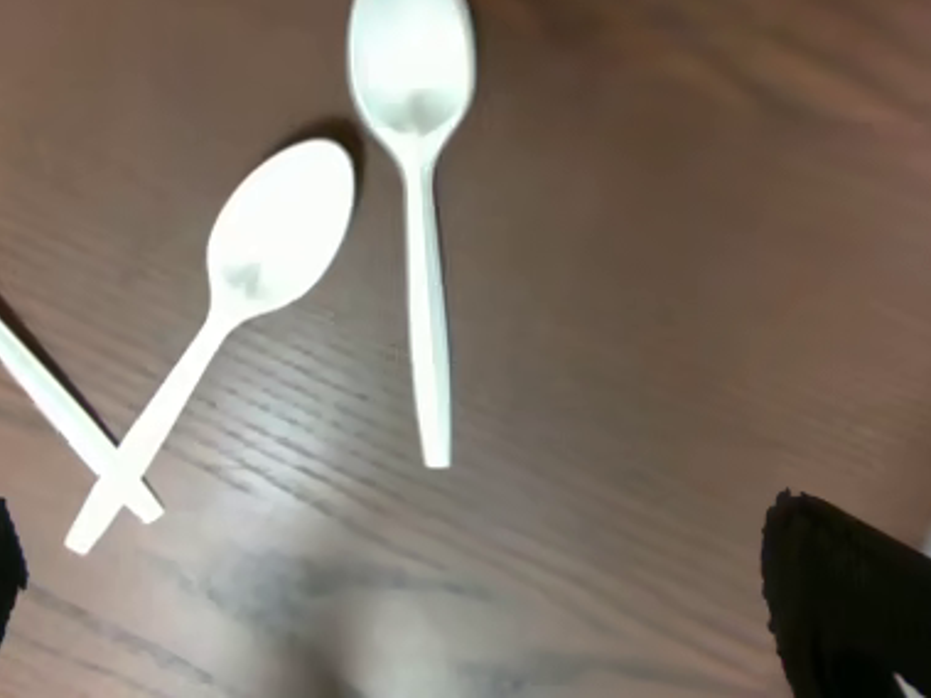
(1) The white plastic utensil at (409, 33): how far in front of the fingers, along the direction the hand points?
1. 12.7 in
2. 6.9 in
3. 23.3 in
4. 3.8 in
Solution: 2.
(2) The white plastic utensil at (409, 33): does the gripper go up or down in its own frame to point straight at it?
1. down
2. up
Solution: 2.
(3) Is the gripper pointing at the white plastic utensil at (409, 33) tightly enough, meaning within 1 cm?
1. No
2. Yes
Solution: 1.
